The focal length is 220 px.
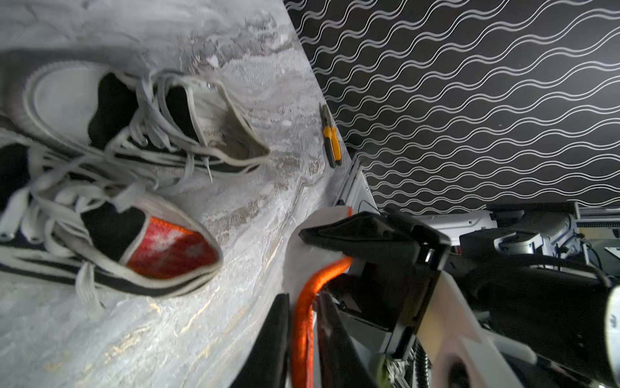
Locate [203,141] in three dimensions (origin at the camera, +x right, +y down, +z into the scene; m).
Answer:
(-0.104, -0.041, 0.222)

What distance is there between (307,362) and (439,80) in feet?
2.033

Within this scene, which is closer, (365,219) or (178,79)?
(365,219)

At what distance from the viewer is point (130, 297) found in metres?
0.234

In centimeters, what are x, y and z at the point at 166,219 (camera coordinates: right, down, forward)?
(-14.7, 3.5, 22.9)

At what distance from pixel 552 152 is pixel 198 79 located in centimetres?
74.7

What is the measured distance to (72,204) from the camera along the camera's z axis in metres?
0.160

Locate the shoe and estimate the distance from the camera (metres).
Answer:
(187, 110), 0.210 metres

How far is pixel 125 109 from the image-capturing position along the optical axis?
21.3 cm

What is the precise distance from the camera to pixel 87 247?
156mm

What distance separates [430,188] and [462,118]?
22.8 cm

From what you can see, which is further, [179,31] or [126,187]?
[179,31]

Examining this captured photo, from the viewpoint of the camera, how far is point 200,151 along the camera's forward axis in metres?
0.218

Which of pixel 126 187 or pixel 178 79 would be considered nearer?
pixel 126 187

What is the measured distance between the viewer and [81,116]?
0.193 m

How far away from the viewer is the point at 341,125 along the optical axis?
2.329 ft

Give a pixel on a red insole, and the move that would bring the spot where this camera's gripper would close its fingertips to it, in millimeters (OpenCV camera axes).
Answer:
(171, 252), offset (-148, 21, 145)

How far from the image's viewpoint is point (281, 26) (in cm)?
50.6

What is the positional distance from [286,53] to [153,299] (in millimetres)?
501
